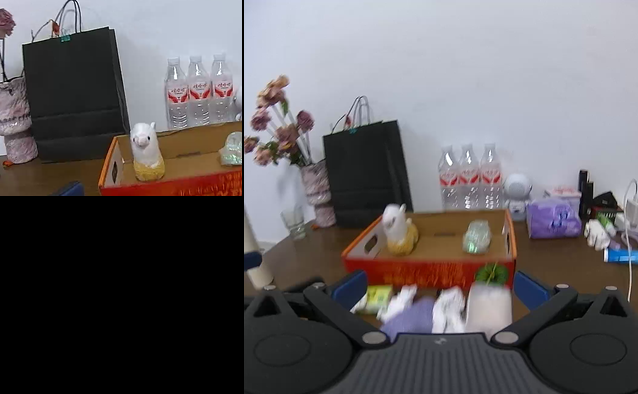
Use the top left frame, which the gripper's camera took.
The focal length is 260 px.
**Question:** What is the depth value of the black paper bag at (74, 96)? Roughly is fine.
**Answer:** approx. 0.63 m

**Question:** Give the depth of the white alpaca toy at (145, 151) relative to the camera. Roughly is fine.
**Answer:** approx. 0.45 m

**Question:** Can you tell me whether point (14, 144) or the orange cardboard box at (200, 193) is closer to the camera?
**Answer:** the orange cardboard box at (200, 193)

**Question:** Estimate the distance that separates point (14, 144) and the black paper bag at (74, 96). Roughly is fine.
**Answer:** approx. 0.24 m

